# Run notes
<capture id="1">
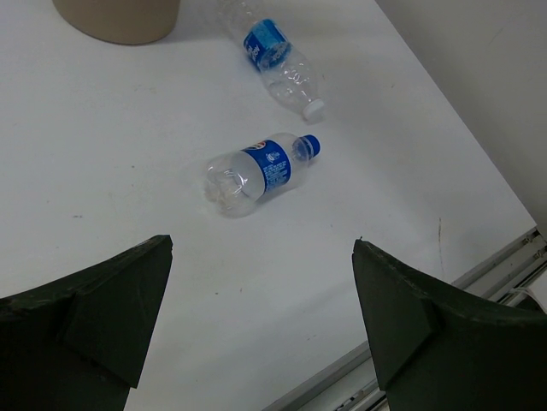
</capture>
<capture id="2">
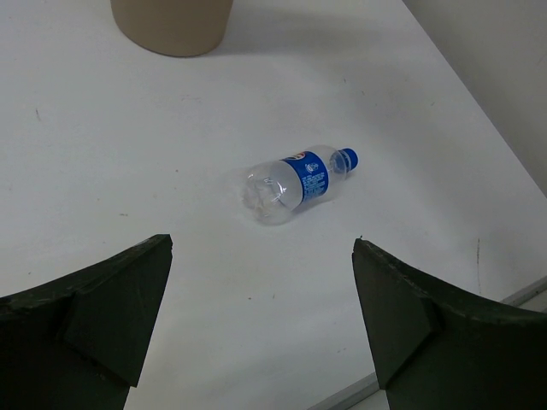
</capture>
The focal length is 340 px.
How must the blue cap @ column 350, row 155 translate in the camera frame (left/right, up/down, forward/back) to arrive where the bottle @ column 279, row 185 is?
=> left 9.3 cm; down 4.3 cm; back 7.2 cm
